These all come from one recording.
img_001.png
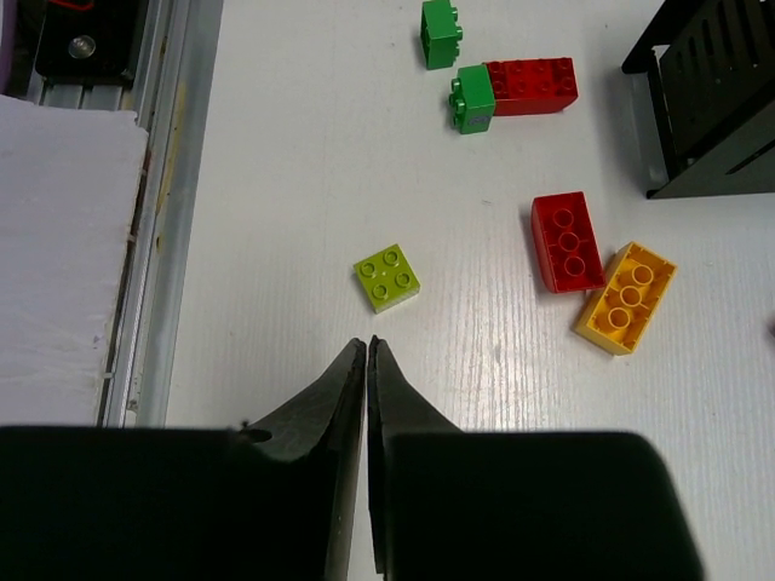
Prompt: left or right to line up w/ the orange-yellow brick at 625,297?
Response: right

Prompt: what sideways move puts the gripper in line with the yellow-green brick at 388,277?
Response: 6 mm right

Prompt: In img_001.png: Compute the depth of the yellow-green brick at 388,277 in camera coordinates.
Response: 296 mm

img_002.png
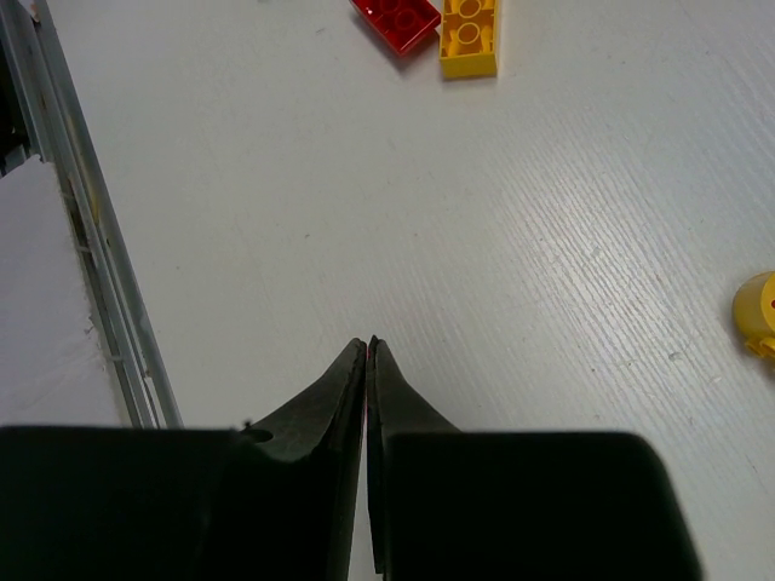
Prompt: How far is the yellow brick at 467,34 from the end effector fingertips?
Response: 217 mm

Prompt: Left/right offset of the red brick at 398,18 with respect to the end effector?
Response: 11 mm right

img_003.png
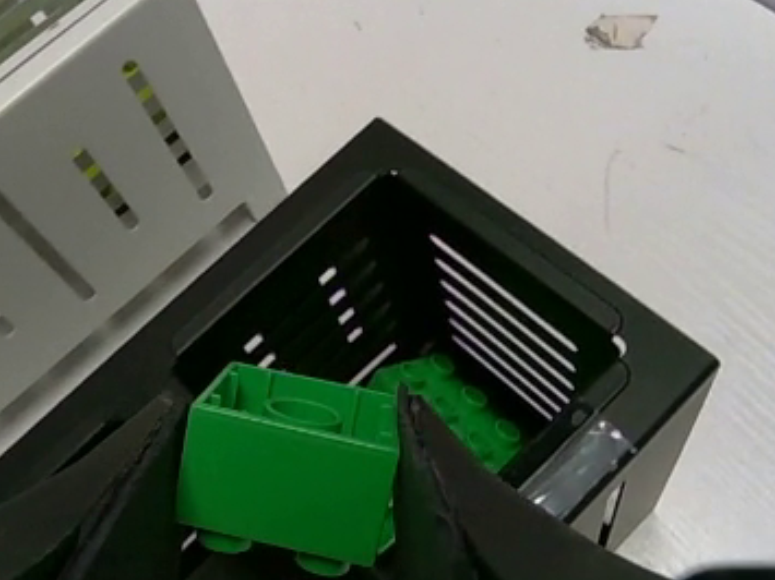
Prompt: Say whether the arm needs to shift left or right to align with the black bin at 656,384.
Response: right

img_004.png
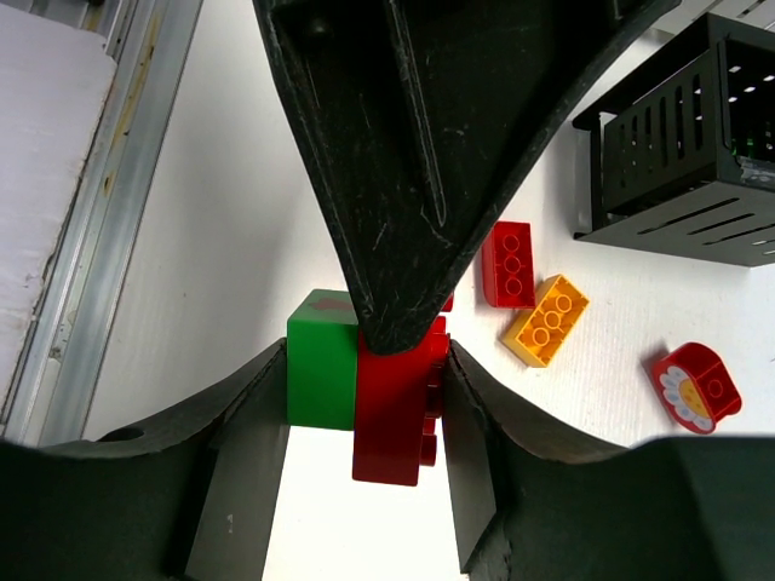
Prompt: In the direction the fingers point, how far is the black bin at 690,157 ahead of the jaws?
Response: 166 mm

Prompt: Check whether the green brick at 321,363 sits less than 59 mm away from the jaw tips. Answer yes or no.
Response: yes

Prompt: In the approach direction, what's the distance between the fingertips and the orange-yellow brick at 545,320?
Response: 122 mm

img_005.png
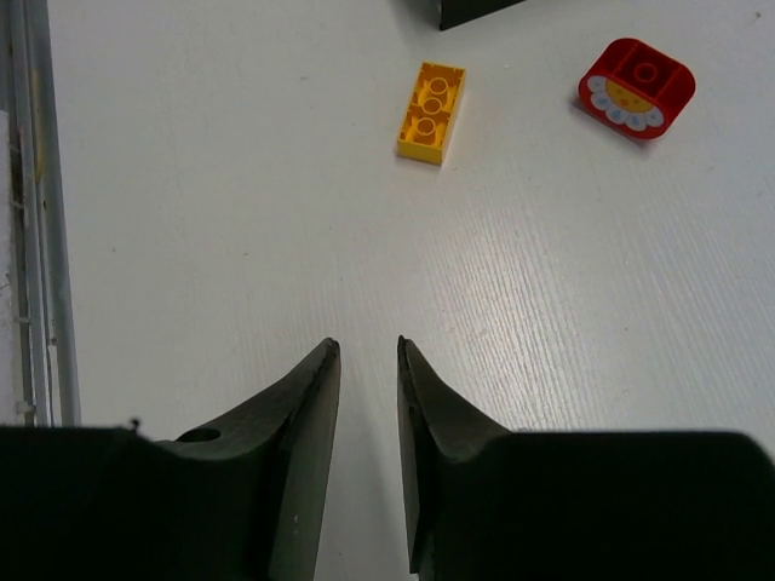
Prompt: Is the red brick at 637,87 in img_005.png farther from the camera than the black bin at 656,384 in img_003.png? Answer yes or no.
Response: yes

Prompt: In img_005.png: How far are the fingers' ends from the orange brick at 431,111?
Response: 238 mm

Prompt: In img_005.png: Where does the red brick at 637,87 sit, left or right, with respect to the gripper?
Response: right

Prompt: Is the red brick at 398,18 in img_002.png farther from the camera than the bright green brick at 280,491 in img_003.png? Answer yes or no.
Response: yes

